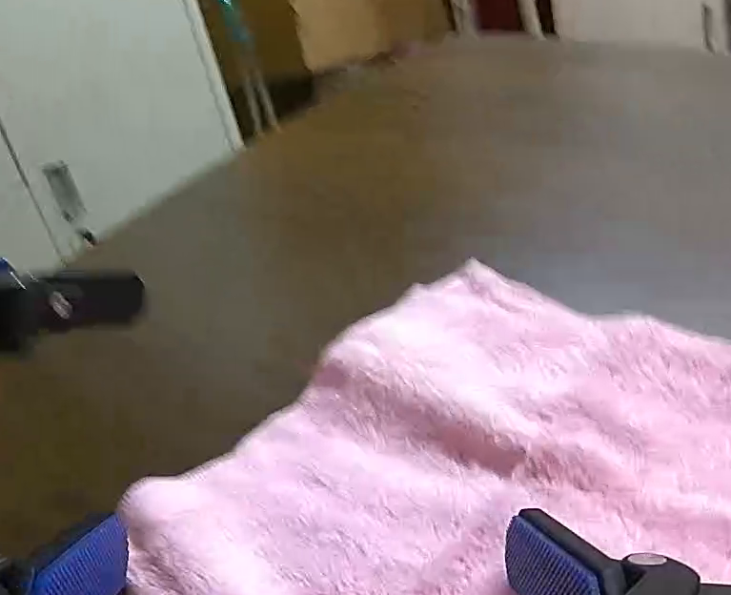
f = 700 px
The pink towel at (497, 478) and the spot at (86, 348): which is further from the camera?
That's the spot at (86, 348).
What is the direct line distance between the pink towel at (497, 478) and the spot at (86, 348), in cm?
Around 23.6 centimeters, point to point.
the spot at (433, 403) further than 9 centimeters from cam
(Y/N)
Y.
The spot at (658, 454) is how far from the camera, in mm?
180 millimeters, roughly.
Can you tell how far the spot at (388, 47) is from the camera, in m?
About 1.701 meters.
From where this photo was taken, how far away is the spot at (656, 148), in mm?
Roughly 392 millimeters.
